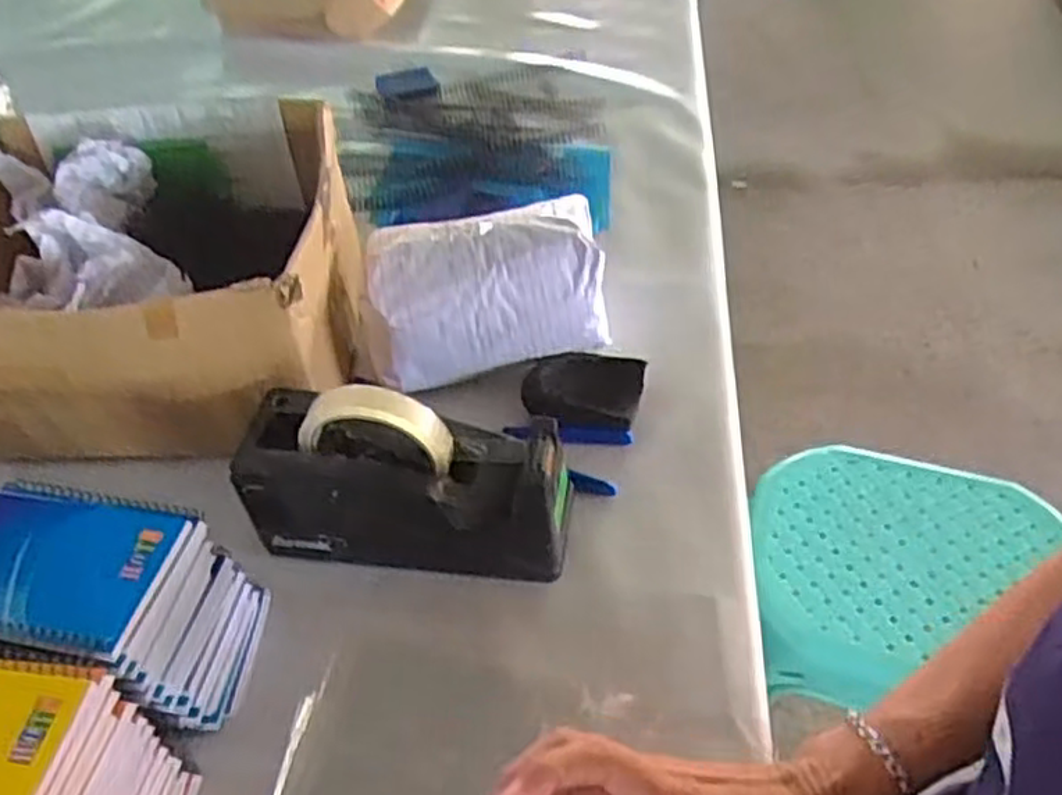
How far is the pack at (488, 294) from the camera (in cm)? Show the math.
Edges: (365, 315), (604, 275)
True size ~ 18.7 cm
Apparent size = sqrt((604 - 365)**2 + (315 - 275)**2) = 242 px
Focal length ~ 880 px
Depth = focal length * true size / apparent size = 880 * 18.7 / 242 = 68.0 cm
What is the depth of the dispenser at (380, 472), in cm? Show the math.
Edges: (229, 463), (572, 498)
True size ~ 22.1 cm
Apparent size = sqrt((572 - 229)**2 + (498 - 463)**2) = 345 px
Depth = focal length * true size / apparent size = 880 * 22.1 / 345 = 56.4 cm
